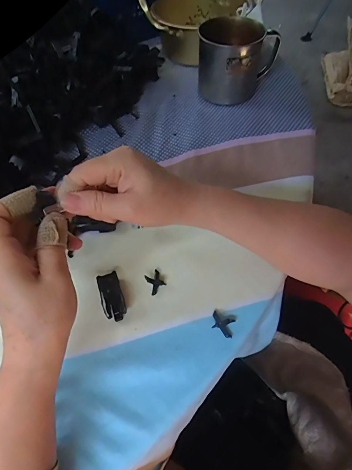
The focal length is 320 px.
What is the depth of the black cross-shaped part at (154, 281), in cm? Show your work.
Endpoints: (144, 275), (156, 294)
True span ~ 2.2 cm
Apparent span = sqrt((156 - 144)**2 + (294 - 275)**2) = 22 px
Depth = focal length * true span / apparent span = 320 * 2.2 / 22 = 32.0 cm
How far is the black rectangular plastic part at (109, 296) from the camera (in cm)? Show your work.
Endpoints: (105, 274), (119, 321)
True span ~ 4.8 cm
Apparent span = sqrt((119 - 105)**2 + (321 - 274)**2) = 49 px
Depth = focal length * true span / apparent span = 320 * 4.8 / 49 = 31.3 cm
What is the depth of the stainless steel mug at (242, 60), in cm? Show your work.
Endpoints: (237, 16), (237, 104)
True span ~ 13.2 cm
Apparent span = 104 - 16 = 88 px
Depth = focal length * true span / apparent span = 320 * 13.2 / 88 = 48.0 cm
